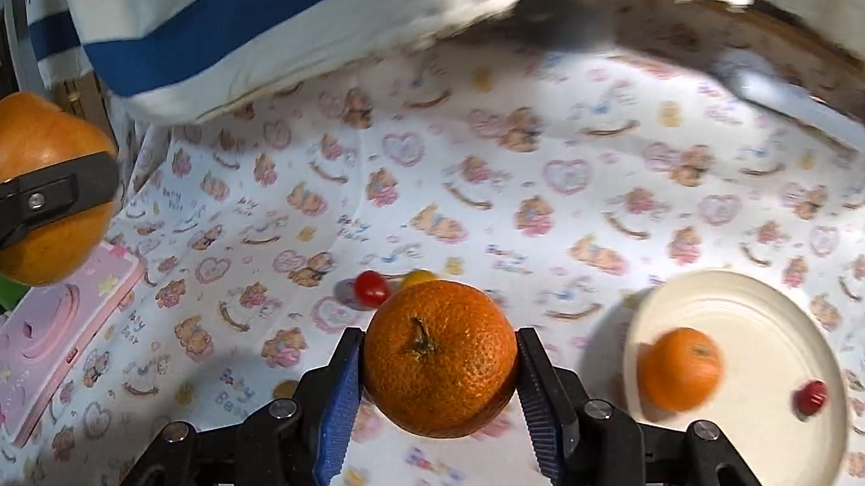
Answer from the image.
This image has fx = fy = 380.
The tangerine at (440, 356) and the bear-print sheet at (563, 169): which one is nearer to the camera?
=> the tangerine
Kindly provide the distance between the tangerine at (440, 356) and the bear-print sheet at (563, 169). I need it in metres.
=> around 0.211 m
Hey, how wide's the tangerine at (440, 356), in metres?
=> around 0.043 m
